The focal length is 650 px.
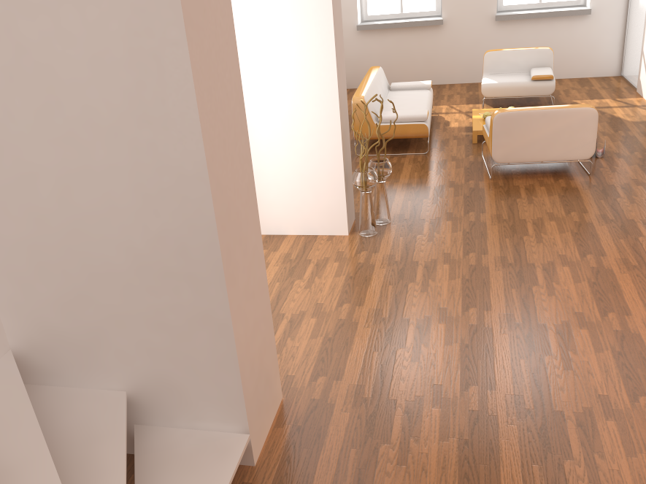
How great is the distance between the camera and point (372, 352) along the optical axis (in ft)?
12.2

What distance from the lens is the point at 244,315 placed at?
9.18ft

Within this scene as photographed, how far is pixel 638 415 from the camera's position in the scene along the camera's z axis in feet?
10.1

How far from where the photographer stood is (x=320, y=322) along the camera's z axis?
407 centimetres

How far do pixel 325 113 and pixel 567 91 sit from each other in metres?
5.65

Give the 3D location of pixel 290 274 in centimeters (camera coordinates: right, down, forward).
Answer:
(-23, 24, 471)

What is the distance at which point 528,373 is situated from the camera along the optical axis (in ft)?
11.3

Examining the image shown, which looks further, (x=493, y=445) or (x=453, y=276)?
(x=453, y=276)

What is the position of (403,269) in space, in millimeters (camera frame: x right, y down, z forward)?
(573, 198, 4641)

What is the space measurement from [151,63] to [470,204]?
3.90 m

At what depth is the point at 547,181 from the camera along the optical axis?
6.03 metres

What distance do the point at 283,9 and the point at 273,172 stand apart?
4.06 feet

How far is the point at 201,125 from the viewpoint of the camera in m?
2.32

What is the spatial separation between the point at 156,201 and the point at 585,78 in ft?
29.7

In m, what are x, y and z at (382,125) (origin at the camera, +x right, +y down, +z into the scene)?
(0.64, -1.27, 7.04)

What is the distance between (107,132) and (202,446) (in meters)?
1.41

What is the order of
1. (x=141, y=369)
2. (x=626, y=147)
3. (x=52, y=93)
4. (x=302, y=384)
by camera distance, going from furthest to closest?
(x=626, y=147), (x=302, y=384), (x=141, y=369), (x=52, y=93)

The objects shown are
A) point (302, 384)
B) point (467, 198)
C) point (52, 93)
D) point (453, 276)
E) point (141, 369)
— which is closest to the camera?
point (52, 93)

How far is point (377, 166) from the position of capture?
518 cm

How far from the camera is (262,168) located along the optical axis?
17.0 feet

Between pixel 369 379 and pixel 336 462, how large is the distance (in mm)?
632

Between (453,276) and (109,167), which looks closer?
(109,167)

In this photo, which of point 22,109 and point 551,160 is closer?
point 22,109
